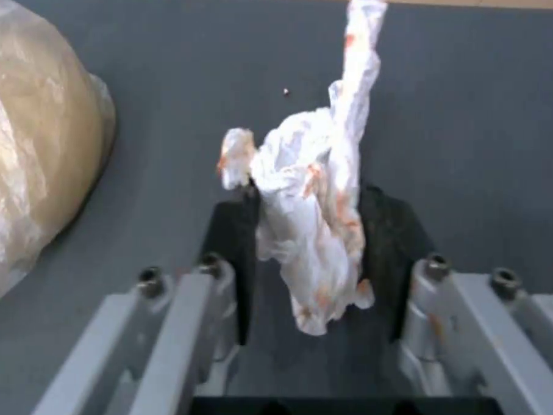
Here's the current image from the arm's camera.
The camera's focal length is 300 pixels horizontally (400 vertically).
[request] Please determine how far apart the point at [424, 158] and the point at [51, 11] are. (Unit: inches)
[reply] Roughly 8.4 in in a straight line.
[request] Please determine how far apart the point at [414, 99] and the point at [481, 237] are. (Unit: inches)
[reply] Roughly 2.3 in in a straight line.
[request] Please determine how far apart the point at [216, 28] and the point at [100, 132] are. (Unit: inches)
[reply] Roughly 2.9 in in a straight line.
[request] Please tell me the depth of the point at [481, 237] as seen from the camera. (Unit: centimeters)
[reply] 11.7 cm or so.
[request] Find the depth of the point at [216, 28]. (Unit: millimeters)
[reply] 165 mm, roughly.
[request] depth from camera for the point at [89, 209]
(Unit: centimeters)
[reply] Somewhere near 12.5 cm.
